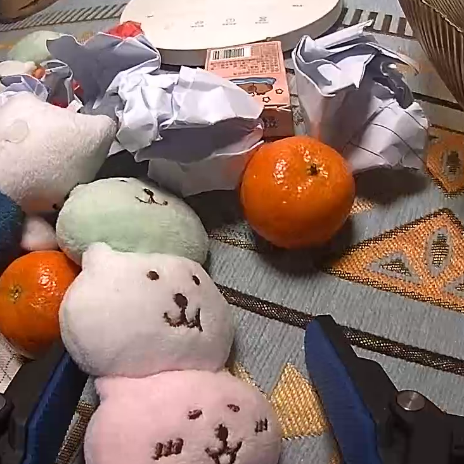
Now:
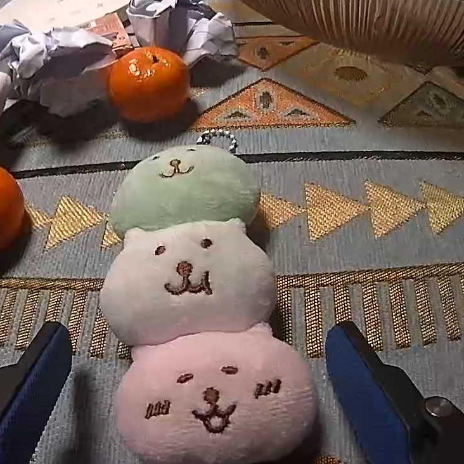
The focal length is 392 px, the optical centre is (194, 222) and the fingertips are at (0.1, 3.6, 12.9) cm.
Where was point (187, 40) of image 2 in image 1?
[364, 129]
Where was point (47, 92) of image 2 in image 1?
[154, 166]
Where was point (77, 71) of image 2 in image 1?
[200, 154]
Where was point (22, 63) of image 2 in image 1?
[125, 129]
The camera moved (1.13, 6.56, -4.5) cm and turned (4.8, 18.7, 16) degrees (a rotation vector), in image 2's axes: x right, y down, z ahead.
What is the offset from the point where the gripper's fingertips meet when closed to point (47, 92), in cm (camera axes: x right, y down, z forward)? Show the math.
In image 1: (154, 166)
Lens distortion: too large to triangulate
Depth by eye ≈ 17.4 cm
Right of the camera ≈ -7.2 cm
Down from the camera ≈ -6.3 cm
From the fingertips = (right, down, depth) - fingertips = (-7.2, -6.3, 17.4) - (0.1, 3.6, 12.9) = (-7.3, -9.9, 4.5) cm
Between the fingers? no
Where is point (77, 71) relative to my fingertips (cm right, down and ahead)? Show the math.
In image 1: (200, 154)
Lens distortion: too large to triangulate
Depth by eye ≈ 17.0 cm
Right of the camera ≈ -5.6 cm
Down from the camera ≈ -7.2 cm
From the fingertips = (right, down, depth) - fingertips = (-5.6, -7.2, 17.0) - (0.1, 3.6, 12.9) = (-5.7, -10.8, 4.1) cm
Between the fingers? no
